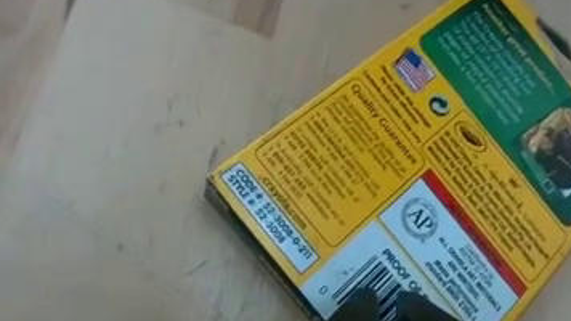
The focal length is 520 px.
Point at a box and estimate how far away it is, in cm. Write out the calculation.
Position in the image: (432, 183)
Endpoints: (351, 73), (528, 303)
Size in pixels = √((528 − 351)² + (303 − 73)²) = 290 px
True size ≈ 7.0 cm
Depth = focal length × true size ÷ size in pixels = 520 × 7.0 ÷ 290 = 12.6 cm
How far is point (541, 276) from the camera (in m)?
0.13
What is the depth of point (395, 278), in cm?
11.4
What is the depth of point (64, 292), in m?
0.10
